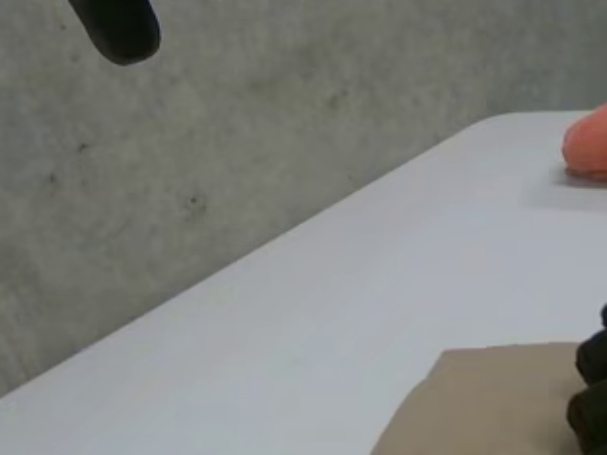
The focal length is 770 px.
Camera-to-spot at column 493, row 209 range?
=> 69cm
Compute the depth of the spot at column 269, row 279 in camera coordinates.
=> 73cm
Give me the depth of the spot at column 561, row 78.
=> 110cm
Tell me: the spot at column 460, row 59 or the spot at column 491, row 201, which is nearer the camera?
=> The spot at column 491, row 201
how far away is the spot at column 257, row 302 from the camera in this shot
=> 69cm
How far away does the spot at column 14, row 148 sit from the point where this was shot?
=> 69cm
